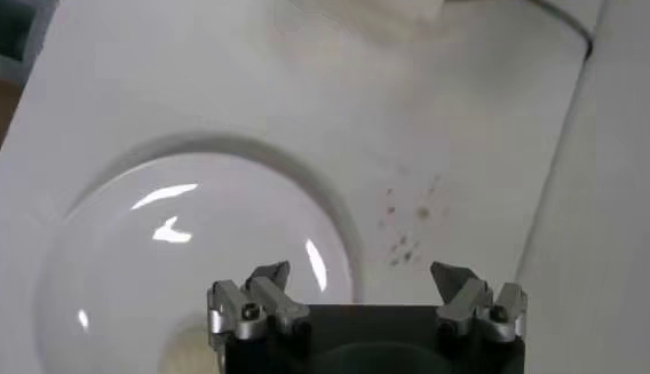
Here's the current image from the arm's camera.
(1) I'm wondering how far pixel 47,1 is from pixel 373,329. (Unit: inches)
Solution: 39.5 inches
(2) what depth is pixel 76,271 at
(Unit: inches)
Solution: 15.4 inches
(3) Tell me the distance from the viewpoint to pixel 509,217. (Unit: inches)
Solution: 18.3 inches
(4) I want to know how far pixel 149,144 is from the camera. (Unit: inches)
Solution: 15.8 inches
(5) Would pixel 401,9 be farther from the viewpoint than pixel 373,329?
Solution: yes
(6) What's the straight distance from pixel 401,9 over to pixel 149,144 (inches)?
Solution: 11.5 inches
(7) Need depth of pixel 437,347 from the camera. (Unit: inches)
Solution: 5.5 inches
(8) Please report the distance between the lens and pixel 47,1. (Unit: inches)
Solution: 32.0 inches
